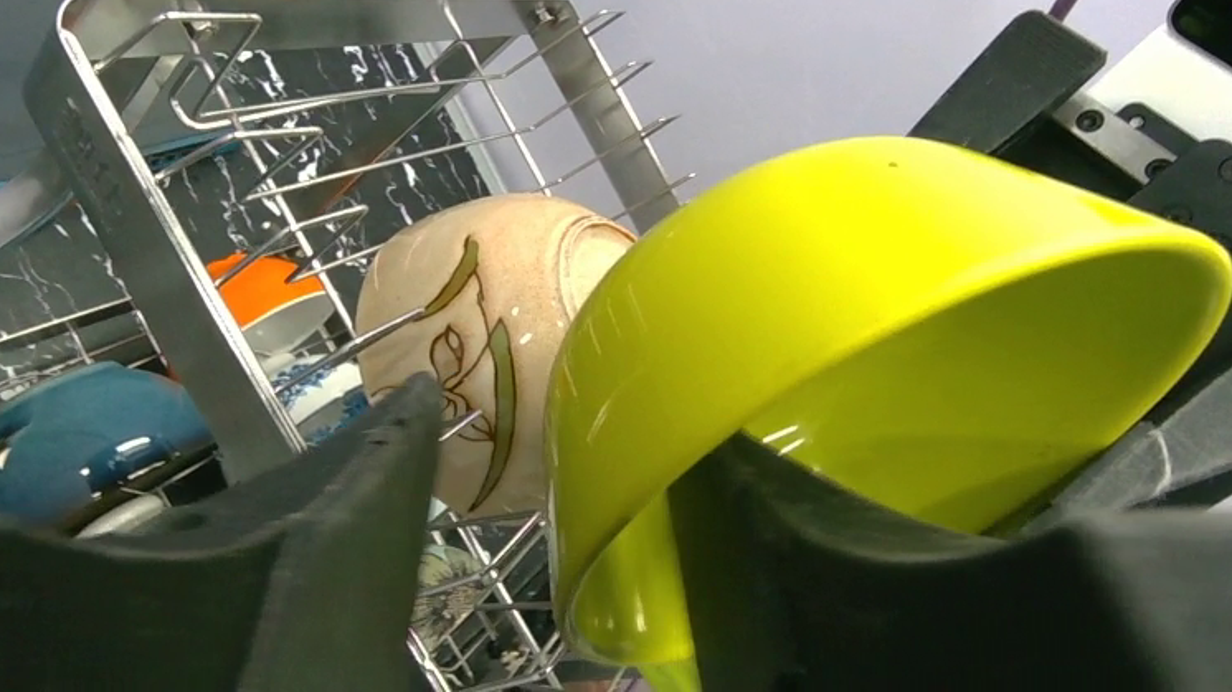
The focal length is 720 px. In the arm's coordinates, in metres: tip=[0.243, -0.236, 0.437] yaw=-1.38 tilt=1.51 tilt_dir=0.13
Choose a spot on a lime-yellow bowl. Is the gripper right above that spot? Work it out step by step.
Lime-yellow bowl: at (899, 308)
Going straight down, the gripper lands at: (547, 387)
Offset right in the image ~ -0.023 m (measured in the arm's xy plane; from this camera angle, the point appears right of the landing spot)
Offset up in the image ~ -0.027 m (measured in the arm's xy plane; from this camera angle, the point appears above the landing spot)
Image right, in the arm's axes = (cos(yaw), sin(yaw)) = (cos(-1.38), sin(-1.38)) = (0.190, -0.982)
Image up, in the arm's axes = (-sin(yaw), cos(yaw)) = (0.982, 0.190)
Move = offset right * image right + offset up * image up = -0.023 * (0.190, -0.982) + (-0.027) * (0.982, 0.190) = (-0.031, 0.017) m
Goal = tip + move = (0.243, -0.236) + (-0.031, 0.017) = (0.212, -0.219) m
Distance to move = sqrt((-0.031)**2 + 0.017**2) = 0.035 m
Lined up (within 0.02 m)? 0.035 >= 0.02, so no
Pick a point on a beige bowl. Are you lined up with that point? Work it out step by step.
Beige bowl: at (501, 261)
Going straight down, the gripper lands at: (547, 387)
Offset right in the image ~ 0.012 m (measured in the arm's xy plane; from this camera angle, the point appears left of the landing spot)
Offset up in the image ~ 0.058 m
Image right, in the arm's axes = (cos(yaw), sin(yaw)) = (cos(-1.38), sin(-1.38)) = (0.190, -0.982)
Image up, in the arm's axes = (-sin(yaw), cos(yaw)) = (0.982, 0.190)
Move = offset right * image right + offset up * image up = 0.012 * (0.190, -0.982) + 0.058 * (0.982, 0.190) = (0.059, -0.001) m
Goal = tip + move = (0.243, -0.236) + (0.059, -0.001) = (0.302, -0.237) m
Distance to move = sqrt(0.059**2 + (-0.001)**2) = 0.059 m
Lined up (within 0.02 m)? 0.059 >= 0.02, so no
